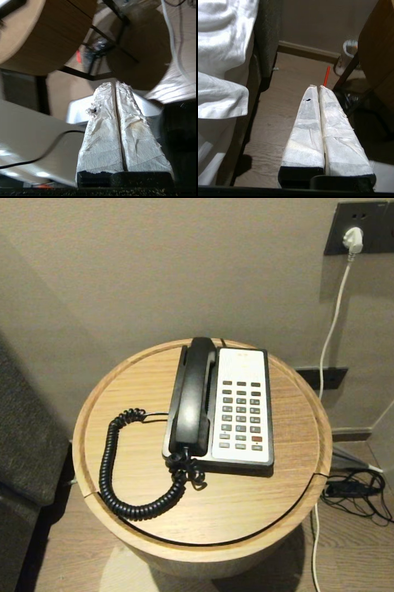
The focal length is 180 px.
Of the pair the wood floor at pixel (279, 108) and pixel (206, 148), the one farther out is the wood floor at pixel (279, 108).
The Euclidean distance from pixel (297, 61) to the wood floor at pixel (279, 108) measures 12 inches.
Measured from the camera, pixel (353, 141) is 3 inches away.
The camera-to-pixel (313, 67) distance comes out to 40 inches.
